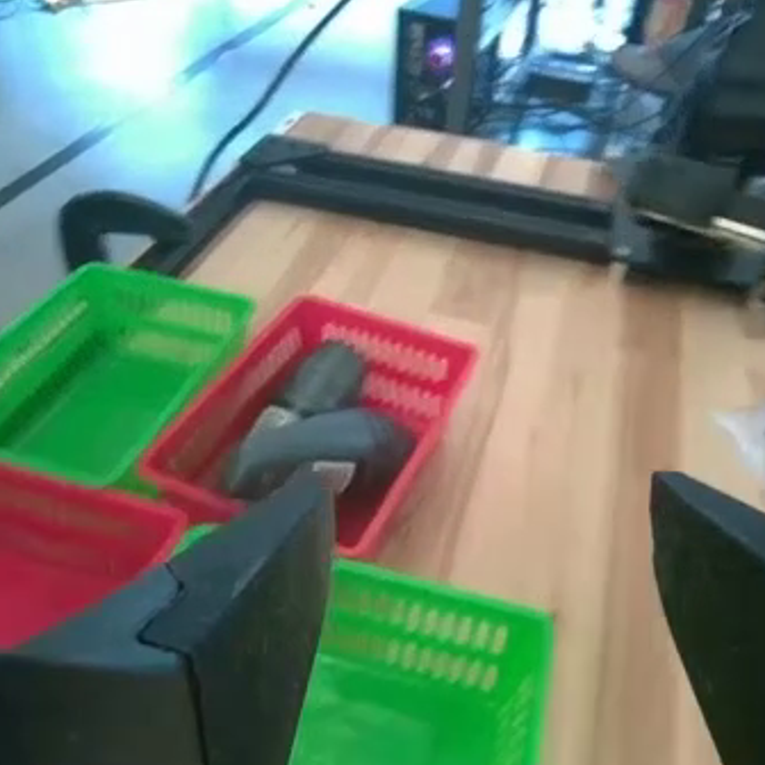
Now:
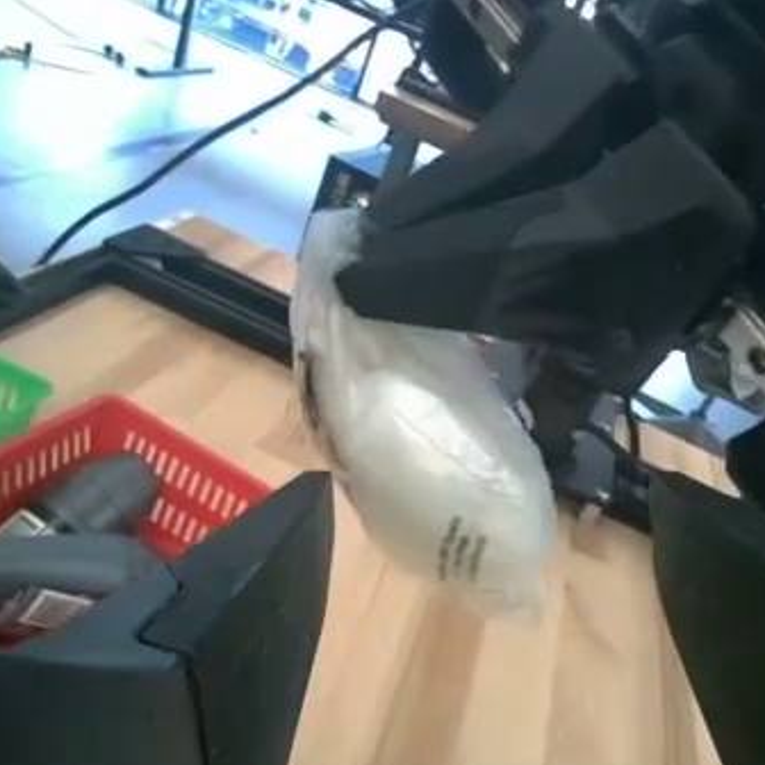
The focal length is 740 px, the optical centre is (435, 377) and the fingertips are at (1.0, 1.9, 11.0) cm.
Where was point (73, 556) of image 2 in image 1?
[325, 432]
